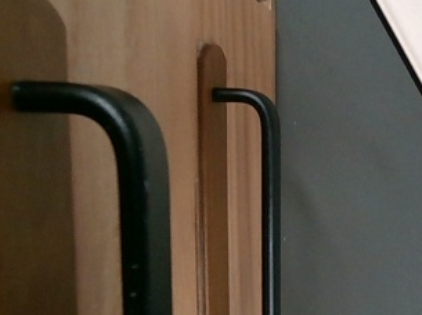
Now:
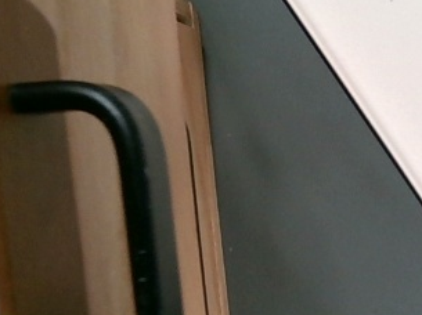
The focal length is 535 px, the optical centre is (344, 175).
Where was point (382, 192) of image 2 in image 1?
out of view
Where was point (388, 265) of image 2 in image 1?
out of view
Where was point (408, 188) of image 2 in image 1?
out of view
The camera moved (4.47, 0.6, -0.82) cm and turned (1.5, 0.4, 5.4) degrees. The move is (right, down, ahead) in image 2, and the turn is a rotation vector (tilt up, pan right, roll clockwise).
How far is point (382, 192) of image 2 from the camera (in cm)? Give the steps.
Match in image 1: out of view, so can't triangulate
Depth ≈ 39.0 cm
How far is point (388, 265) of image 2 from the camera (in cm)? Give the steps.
Match in image 1: out of view, so can't triangulate
Depth ≈ 39.6 cm
